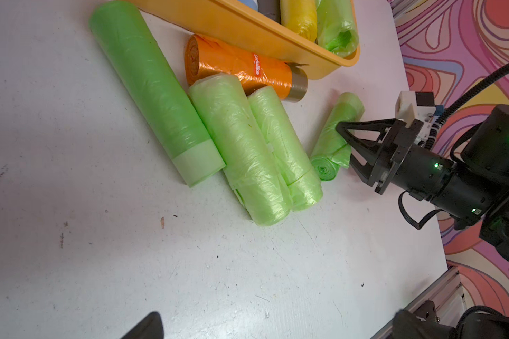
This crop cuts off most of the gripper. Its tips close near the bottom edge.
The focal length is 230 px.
Am I supposed to move up or down in my camera frame to point at the orange roll seen at <210, 56>? Use a full sentence.
Answer:
In my own camera frame, to point at the orange roll seen at <210, 56> I have to go up.
How far ahead of the fingertips, along the gripper's axis, is the orange roll seen at <210, 56>, in centimetres? Use a full sentence.
Answer:
The gripper's remaining advance to be level with the orange roll seen at <210, 56> is 19.3 centimetres.
which way to nudge the arm for the orange roll seen at <210, 56>, left or right
Use a full sentence.
Answer:
With the gripper as reference, the orange roll seen at <210, 56> sits to the left.
